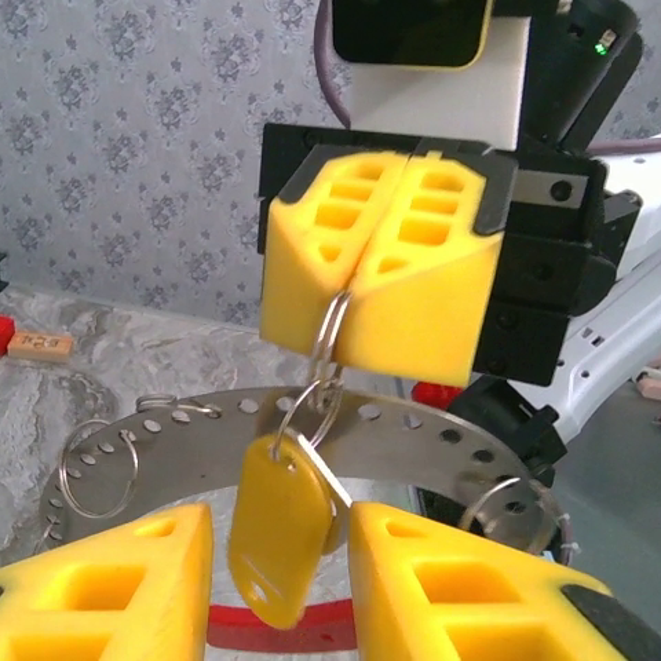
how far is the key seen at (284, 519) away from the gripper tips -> 0.004 m.
